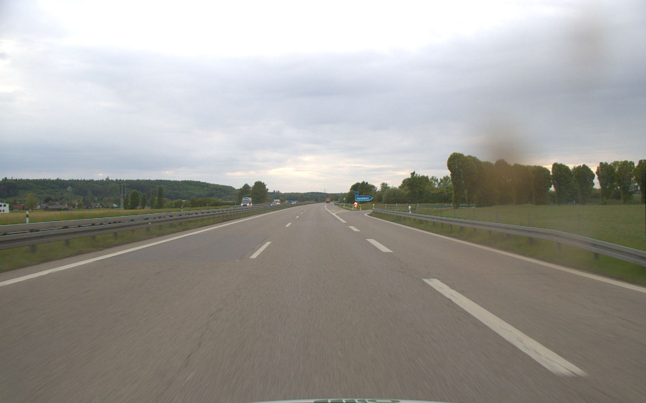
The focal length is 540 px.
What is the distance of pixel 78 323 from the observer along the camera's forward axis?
6821mm

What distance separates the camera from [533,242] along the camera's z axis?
1724 cm

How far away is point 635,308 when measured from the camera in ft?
26.0

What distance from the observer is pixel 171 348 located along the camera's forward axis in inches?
222

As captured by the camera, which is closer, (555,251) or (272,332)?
(272,332)

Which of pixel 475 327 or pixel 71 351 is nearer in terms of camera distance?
pixel 71 351

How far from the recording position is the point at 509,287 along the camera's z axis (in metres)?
9.89

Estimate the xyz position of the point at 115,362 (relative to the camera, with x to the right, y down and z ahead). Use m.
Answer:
(-2.03, 1.49, 5.18)

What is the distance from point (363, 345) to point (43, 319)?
4.26 metres

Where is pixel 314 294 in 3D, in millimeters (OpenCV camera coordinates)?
(-229, 1519, 8984)

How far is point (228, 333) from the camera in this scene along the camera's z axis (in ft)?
20.9

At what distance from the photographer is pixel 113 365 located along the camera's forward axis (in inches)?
200

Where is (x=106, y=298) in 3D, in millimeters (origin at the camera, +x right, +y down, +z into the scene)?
(-3490, 1498, 8553)

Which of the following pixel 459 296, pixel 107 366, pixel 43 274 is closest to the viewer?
pixel 107 366

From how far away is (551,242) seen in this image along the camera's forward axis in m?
16.8

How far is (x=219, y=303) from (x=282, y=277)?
2.97m

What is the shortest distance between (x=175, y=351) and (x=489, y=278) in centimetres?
722

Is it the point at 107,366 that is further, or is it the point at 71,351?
the point at 71,351

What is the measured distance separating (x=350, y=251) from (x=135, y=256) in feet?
20.6

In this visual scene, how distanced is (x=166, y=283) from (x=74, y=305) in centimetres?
219

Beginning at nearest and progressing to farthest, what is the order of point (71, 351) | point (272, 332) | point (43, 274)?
point (71, 351), point (272, 332), point (43, 274)

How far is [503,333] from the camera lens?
6.36 metres

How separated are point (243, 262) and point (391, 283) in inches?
186
